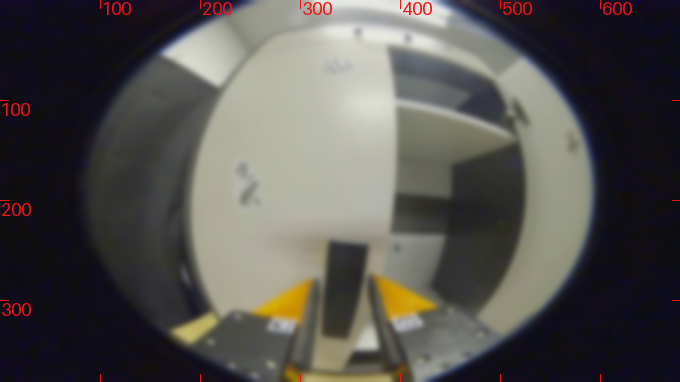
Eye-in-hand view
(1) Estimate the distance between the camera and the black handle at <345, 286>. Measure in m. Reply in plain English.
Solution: 0.13 metres, roughly.
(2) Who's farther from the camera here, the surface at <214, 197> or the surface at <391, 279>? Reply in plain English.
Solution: That's the surface at <391, 279>.
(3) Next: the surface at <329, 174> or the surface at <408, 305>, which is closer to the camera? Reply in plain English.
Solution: The surface at <408, 305>, it seems.
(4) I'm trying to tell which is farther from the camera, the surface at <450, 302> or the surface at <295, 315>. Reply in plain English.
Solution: I think the surface at <450, 302>.
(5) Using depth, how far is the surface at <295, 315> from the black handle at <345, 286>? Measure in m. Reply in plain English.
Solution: Close to 0.06 metres.
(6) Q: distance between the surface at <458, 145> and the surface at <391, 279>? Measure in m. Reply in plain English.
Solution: I get 0.50 metres.
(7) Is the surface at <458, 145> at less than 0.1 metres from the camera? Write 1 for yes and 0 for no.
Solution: 0
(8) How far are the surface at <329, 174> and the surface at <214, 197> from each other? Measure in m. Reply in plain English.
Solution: 0.16 metres or so.
